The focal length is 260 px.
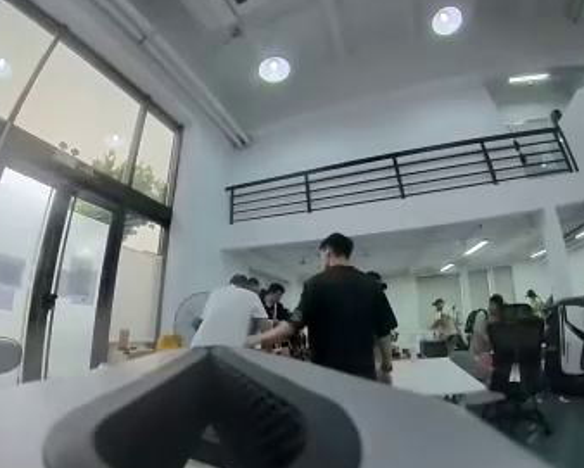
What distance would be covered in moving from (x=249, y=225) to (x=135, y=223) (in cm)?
215.5

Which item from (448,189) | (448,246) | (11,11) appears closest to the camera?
(11,11)

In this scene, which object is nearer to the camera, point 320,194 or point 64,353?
point 64,353

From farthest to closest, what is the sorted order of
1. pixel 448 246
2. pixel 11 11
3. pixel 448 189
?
pixel 448 246 → pixel 448 189 → pixel 11 11

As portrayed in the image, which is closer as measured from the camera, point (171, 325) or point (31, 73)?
point (31, 73)

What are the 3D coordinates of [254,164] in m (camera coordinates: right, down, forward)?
(-0.727, -1.427, 5.269)

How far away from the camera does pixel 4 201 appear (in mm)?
1477

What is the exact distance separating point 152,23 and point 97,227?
11.963 ft

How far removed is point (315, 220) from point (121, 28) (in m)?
4.259

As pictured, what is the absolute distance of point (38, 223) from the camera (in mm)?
1847

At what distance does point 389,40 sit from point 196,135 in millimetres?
4398

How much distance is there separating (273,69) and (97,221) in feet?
12.133

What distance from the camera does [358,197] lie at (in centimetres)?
453.8

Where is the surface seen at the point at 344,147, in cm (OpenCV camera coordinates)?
(101.8, -157.3, 484.3)

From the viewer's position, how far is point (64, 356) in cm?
196.0

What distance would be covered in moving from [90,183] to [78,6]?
2.438 meters

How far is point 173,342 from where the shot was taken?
308.6 centimetres

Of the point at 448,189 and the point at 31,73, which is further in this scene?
the point at 448,189

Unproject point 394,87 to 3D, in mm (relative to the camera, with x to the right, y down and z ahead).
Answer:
(2151, -2791, 4819)

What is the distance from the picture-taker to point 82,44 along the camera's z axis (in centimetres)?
226.5

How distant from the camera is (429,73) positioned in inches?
182.43

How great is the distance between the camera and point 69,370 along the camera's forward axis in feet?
6.527

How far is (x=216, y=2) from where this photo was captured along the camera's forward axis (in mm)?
2855
